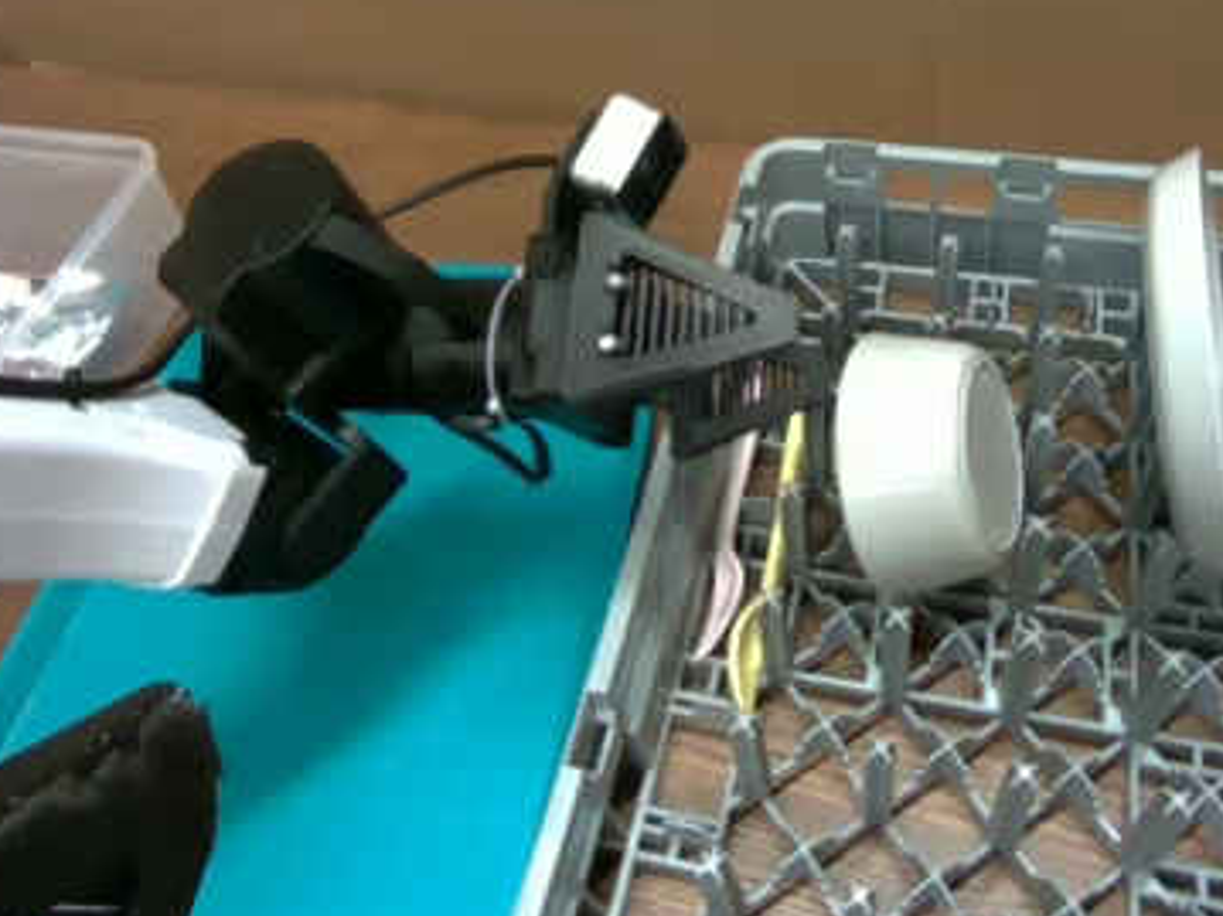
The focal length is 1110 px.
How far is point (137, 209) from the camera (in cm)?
65.1
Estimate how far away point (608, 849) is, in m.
0.47
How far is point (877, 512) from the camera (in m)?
0.45
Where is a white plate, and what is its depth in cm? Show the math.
Position in the image: (1190, 345)
Endpoints: (1166, 165), (1217, 574)
Size in pixels = sqrt((1217 - 1166)^2 + (574 - 165)^2) = 412 px
True size ≈ 15.7 cm
Depth = focal length * true size / size in pixels = 1110 * 15.7 / 412 = 42.3 cm
